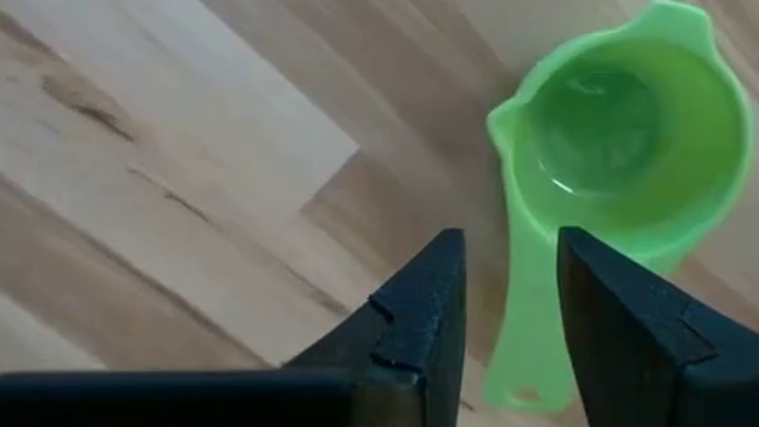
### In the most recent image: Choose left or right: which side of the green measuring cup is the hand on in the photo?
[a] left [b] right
a

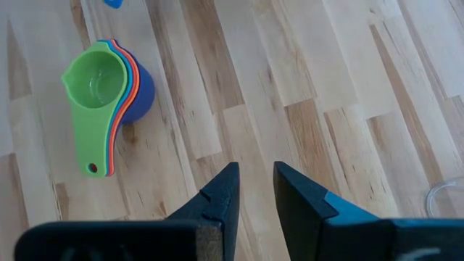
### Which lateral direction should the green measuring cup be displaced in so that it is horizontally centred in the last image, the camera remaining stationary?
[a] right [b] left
a

